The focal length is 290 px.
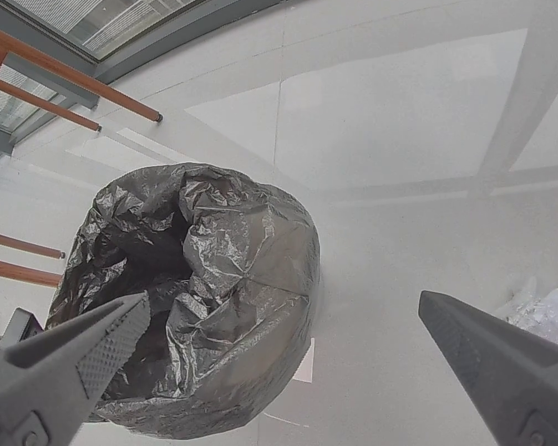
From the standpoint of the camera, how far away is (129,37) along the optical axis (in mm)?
716

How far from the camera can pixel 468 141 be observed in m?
0.33

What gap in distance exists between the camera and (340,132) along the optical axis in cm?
41.6

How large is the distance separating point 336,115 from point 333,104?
0.02 metres

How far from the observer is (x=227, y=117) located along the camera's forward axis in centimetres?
53.3

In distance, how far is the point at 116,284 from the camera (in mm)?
301

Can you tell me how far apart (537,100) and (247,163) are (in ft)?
1.51

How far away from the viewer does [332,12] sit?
447 mm

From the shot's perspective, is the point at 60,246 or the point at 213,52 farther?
the point at 60,246

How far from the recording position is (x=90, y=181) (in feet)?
2.54

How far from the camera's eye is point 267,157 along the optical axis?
475 mm

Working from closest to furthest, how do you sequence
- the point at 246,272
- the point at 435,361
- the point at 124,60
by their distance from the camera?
the point at 246,272, the point at 435,361, the point at 124,60

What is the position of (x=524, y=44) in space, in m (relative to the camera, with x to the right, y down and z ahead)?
(0.366, -0.240, 0.283)

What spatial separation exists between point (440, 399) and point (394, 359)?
0.08 meters

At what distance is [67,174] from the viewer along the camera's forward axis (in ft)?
2.89

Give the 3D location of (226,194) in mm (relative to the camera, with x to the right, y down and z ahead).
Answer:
(-37, -20, 203)

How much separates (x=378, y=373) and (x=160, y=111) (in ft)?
2.29

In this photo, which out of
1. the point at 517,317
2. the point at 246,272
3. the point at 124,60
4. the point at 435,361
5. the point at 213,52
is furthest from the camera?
the point at 124,60

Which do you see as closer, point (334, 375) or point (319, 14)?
point (334, 375)

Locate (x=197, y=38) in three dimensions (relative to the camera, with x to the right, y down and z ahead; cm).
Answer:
(-21.9, -47.1, 63.0)

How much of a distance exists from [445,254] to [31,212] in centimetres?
145.7

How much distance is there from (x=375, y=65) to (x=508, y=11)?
24.3 cm
